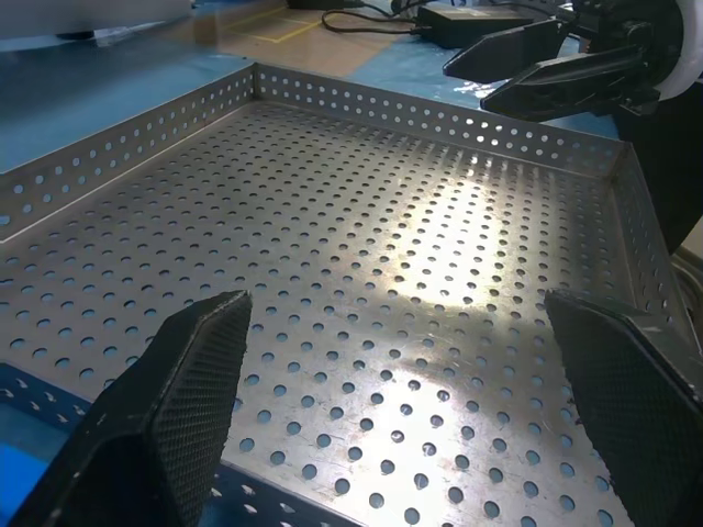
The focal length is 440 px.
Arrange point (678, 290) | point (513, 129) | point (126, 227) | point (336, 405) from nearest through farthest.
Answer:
point (336, 405) → point (678, 290) → point (126, 227) → point (513, 129)

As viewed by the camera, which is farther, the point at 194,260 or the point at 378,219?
the point at 378,219

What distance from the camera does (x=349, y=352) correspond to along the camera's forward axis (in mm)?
229

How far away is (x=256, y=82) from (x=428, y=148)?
22.3 centimetres

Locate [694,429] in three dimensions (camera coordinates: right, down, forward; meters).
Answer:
(0.047, 0.022, 0.058)

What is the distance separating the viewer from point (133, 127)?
1.147 ft

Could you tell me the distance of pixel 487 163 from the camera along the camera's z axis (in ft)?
1.401

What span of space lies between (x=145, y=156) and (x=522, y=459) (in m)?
0.365

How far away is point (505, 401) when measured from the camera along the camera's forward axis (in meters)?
0.214

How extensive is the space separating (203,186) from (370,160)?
15.5 centimetres

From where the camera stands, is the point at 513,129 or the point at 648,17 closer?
the point at 648,17

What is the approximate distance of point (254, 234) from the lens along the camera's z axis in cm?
30.4

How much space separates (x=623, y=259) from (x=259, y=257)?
0.863 feet

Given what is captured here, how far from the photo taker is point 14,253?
0.883 feet

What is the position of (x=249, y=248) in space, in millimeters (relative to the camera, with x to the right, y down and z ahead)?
(-70, -13, 290)

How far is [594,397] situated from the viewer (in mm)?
81

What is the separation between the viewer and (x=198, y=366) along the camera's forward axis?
0.073 meters

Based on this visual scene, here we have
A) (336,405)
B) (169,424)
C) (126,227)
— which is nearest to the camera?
(169,424)

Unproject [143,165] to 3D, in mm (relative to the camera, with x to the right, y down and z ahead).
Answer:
(-181, -89, 367)

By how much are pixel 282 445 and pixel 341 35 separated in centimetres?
79.7

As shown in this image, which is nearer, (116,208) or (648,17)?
(648,17)

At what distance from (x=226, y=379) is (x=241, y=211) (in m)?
0.253

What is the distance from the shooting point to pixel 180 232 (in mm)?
298
